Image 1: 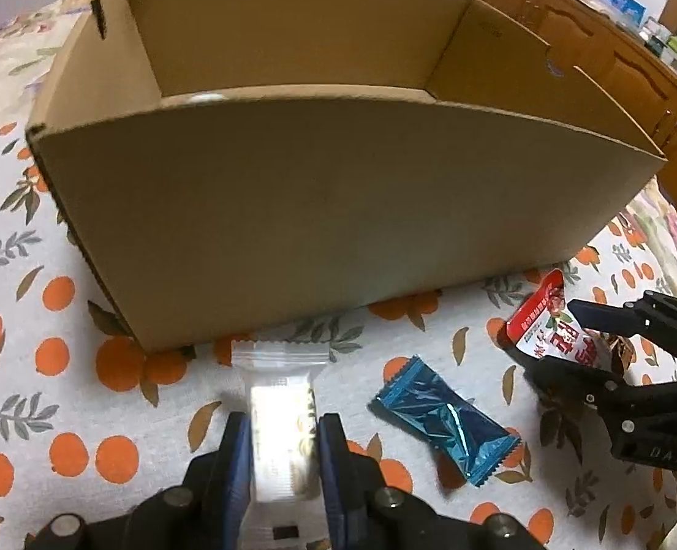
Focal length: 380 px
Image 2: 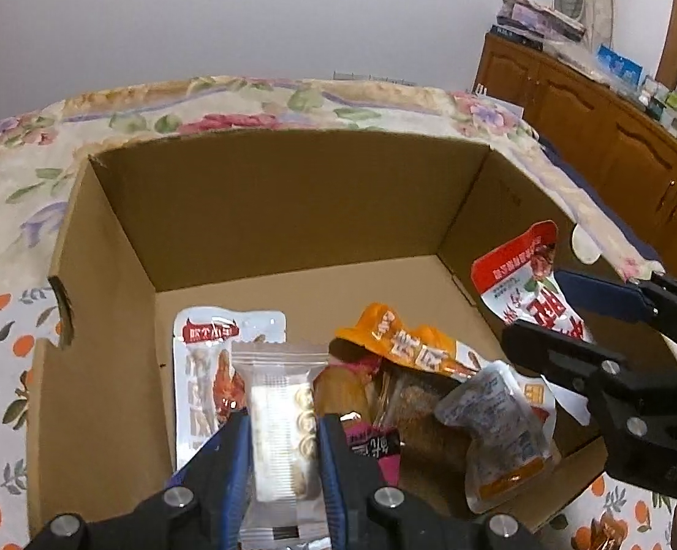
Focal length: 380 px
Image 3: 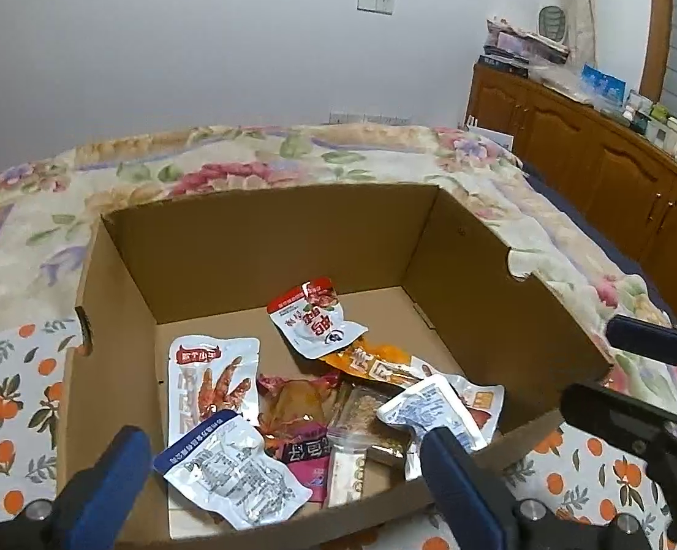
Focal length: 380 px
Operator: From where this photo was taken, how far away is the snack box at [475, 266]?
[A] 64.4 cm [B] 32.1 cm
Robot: B
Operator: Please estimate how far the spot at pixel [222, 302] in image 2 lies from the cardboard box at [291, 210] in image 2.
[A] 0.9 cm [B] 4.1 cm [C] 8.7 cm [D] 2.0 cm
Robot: C
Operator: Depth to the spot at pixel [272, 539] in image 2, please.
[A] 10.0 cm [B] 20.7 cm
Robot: A
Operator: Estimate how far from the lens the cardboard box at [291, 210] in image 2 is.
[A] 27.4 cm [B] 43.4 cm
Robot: A
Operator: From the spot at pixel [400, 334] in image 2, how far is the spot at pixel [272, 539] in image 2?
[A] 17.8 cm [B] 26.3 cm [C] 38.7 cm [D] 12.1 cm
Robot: A
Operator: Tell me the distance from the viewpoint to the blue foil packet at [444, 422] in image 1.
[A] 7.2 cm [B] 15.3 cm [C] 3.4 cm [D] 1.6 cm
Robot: B
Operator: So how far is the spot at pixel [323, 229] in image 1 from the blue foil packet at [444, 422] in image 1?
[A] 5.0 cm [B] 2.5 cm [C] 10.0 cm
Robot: C
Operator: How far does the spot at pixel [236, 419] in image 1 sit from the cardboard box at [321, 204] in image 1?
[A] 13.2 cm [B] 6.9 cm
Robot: B
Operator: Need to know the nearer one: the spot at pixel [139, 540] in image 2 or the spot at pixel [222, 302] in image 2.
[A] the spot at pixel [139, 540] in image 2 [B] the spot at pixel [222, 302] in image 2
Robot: A
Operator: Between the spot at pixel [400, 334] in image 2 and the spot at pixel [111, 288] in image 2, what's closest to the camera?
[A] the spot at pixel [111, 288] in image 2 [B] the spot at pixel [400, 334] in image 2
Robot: A
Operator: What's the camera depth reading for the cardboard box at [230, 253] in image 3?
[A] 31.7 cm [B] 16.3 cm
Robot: A
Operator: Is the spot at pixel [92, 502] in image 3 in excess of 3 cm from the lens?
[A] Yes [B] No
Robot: A
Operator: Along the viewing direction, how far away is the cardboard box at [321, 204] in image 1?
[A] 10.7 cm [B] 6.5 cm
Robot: A
